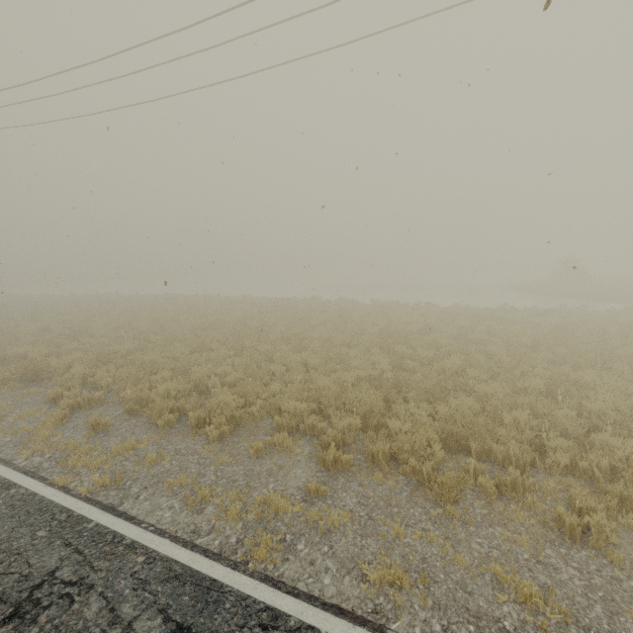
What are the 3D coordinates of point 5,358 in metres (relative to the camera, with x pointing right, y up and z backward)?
(-12.28, -1.66, -12.49)

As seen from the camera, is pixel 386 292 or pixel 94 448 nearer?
pixel 94 448

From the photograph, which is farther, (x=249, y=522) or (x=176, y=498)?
(x=176, y=498)

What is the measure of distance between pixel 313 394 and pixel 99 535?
4793 millimetres

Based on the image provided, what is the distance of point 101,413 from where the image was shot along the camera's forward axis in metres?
7.75

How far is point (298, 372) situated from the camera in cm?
986

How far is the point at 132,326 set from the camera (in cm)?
1612

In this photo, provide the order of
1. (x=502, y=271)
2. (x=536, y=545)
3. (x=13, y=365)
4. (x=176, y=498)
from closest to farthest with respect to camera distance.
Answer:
1. (x=536, y=545)
2. (x=176, y=498)
3. (x=13, y=365)
4. (x=502, y=271)

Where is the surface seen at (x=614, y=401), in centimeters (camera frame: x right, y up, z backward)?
(641, -182, -681)

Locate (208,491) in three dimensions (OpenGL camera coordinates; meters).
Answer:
(-1.65, -2.66, -4.82)

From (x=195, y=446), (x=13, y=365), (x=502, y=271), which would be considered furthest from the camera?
(x=502, y=271)

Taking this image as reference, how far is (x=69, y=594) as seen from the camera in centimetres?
334

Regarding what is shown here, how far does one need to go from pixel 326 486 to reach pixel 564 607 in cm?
301

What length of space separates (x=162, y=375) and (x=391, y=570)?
753 cm

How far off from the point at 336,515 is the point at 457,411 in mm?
3541

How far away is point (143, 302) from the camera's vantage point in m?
27.1

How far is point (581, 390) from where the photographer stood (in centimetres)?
773

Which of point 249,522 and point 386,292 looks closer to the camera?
point 249,522

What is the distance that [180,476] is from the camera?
543cm

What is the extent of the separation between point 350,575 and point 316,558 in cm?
44

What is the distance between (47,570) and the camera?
3.62 meters
